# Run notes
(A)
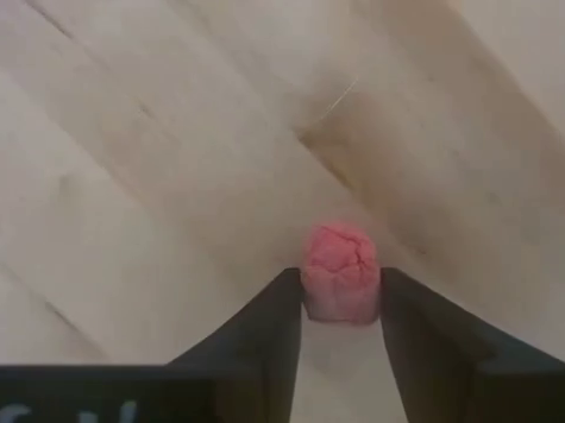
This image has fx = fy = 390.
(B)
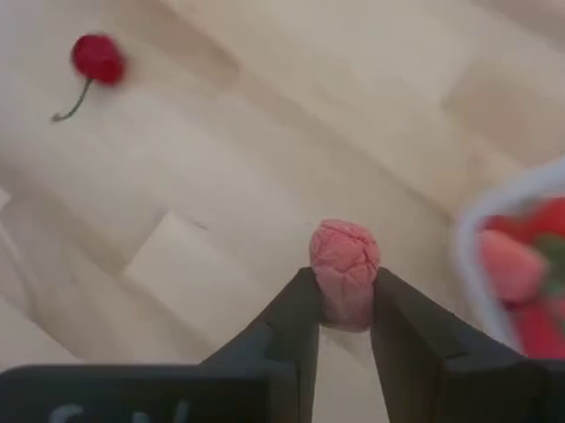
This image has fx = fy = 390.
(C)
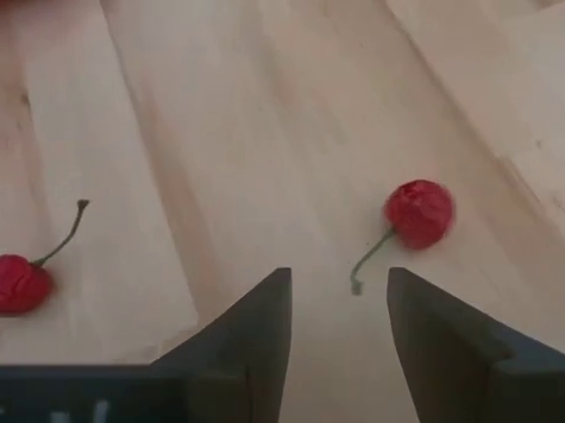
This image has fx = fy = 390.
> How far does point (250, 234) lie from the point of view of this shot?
158 millimetres.
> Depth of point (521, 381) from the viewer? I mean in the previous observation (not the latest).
41 millimetres.
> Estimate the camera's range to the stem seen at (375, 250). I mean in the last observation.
150 millimetres.
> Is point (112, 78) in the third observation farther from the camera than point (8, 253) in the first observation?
Yes.
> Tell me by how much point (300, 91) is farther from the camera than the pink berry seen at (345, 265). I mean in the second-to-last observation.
125 millimetres.
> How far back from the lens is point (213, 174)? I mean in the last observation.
170 millimetres.
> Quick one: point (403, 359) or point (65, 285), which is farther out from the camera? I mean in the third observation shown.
Point (65, 285).
